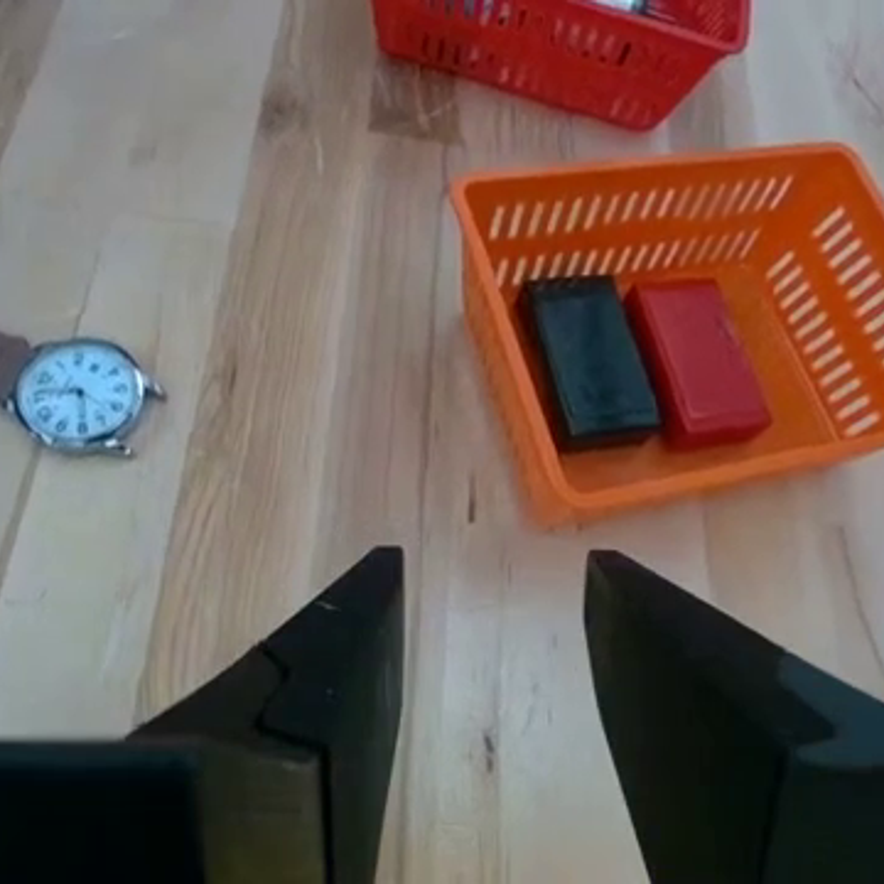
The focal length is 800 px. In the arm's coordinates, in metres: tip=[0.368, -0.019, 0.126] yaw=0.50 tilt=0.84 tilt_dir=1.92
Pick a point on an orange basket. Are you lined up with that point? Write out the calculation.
Orange basket: at (823, 315)
Where the gripper would land if lowered vertically: (376, 722)
Offset right in the picture ≈ 0.160 m
Offset up in the picture ≈ 0.146 m
Picture right, in the arm's axes = (cos(yaw), sin(yaw)) = (cos(0.50), sin(0.50)) = (0.878, 0.479)
Picture up, in the arm's axes = (-sin(yaw), cos(yaw)) = (-0.479, 0.878)
Move = offset right × picture right + offset up × picture up = 0.160 × (0.878, 0.479) + 0.146 × (-0.479, 0.878) = (0.071, 0.205) m
New position = tip + move = (0.368, -0.019) + (0.071, 0.205) = (0.439, 0.186) m
Length of the move = √(0.071² + 0.205²) = 0.217 m
Lined up (within 0.02 m)? 0.217 ≥ 0.02, so no
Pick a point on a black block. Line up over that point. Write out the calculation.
Black block: at (590, 357)
Where the gripper would land if lowered vertically: (376, 722)
Offset right in the picture ≈ 0.067 m
Offset up in the picture ≈ 0.118 m
Picture right, in the arm's axes = (cos(yaw), sin(yaw)) = (cos(0.50), sin(0.50)) = (0.878, 0.479)
Picture up, in the arm's axes = (-sin(yaw), cos(yaw)) = (-0.479, 0.878)
Move = offset right × picture right + offset up × picture up = 0.067 × (0.878, 0.479) + 0.118 × (-0.479, 0.878) = (0.002, 0.136) m
New position = tip + move = (0.368, -0.019) + (0.002, 0.136) = (0.370, 0.117) m
Length of the move = √(0.002² + 0.136²) = 0.136 m
Lined up before moving (within 0.02 m)? 0.136 ≥ 0.02, so no
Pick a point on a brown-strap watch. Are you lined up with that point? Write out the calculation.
Brown-strap watch: at (6, 347)
Where the gripper would land if lowered vertically: (376, 722)
Offset right in the picture ≈ -0.125 m
Offset up in the picture ≈ 0.111 m
Picture right, in the arm's axes = (cos(yaw), sin(yaw)) = (cos(0.50), sin(0.50)) = (0.878, 0.479)
Picture up, in the arm's axes = (-sin(yaw), cos(yaw)) = (-0.479, 0.878)
Move = offset right × picture right + offset up × picture up = -0.125 × (0.878, 0.479) + 0.111 × (-0.479, 0.878) = (-0.163, 0.038) m
New position = tip + move = (0.368, -0.019) + (-0.163, 0.038) = (0.205, 0.019) m
Length of the move = √((-0.163)² + 0.038²) = 0.167 m
Lined up (within 0.02 m)? 0.167 ≥ 0.02, so no
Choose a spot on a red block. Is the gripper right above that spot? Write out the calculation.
Red block: at (696, 359)
Where the gripper would land if lowered vertically: (376, 722)
Offset right in the picture ≈ 0.105 m
Offset up in the picture ≈ 0.121 m
Picture right, in the arm's axes = (cos(yaw), sin(yaw)) = (cos(0.50), sin(0.50)) = (0.878, 0.479)
Picture up, in the arm's axes = (-sin(yaw), cos(yaw)) = (-0.479, 0.878)
Move = offset right × picture right + offset up × picture up = 0.105 × (0.878, 0.479) + 0.121 × (-0.479, 0.878) = (0.034, 0.157) m
New position = tip + move = (0.368, -0.019) + (0.034, 0.157) = (0.402, 0.138) m
Length of the move = √(0.034² + 0.157²) = 0.161 m
Lined up (within 0.02 m)? 0.161 ≥ 0.02, so no
